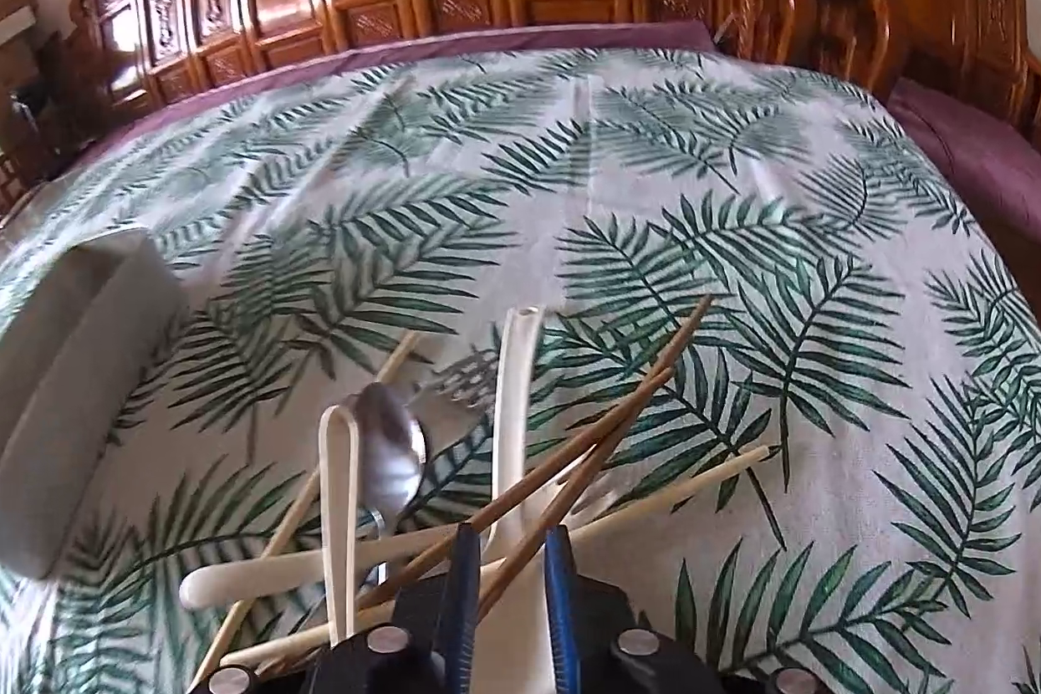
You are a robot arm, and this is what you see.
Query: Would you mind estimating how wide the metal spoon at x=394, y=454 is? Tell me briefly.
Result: Best guess: 2.3 cm.
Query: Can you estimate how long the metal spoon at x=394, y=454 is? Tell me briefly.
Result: It measures roughly 4.6 cm.
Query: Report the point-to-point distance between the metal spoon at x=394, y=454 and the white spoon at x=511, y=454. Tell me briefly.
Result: 3.9 cm
